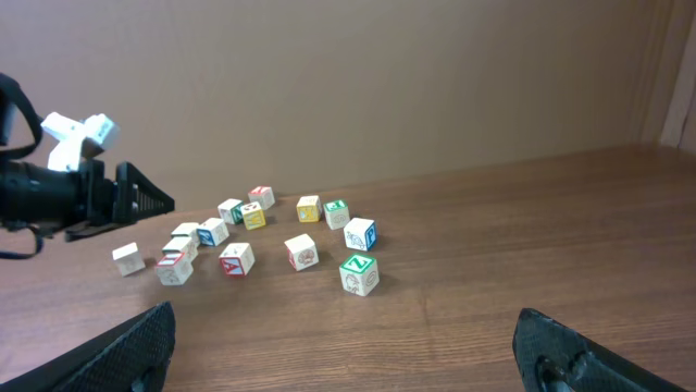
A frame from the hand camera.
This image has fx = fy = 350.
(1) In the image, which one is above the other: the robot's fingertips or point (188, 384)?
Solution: The robot's fingertips.
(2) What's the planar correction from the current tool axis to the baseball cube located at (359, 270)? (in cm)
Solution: Right: 1.4 centimetres, down: 15.3 centimetres.
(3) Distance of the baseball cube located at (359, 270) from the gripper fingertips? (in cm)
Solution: 27.7 centimetres.
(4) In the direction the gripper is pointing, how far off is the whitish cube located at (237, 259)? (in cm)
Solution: 28.6 centimetres.
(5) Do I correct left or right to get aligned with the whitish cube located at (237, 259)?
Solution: Left.
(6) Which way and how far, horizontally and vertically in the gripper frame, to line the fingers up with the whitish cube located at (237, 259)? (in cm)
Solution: Left: 13.3 centimetres, down: 17.9 centimetres.
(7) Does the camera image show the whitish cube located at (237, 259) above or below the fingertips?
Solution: Above.
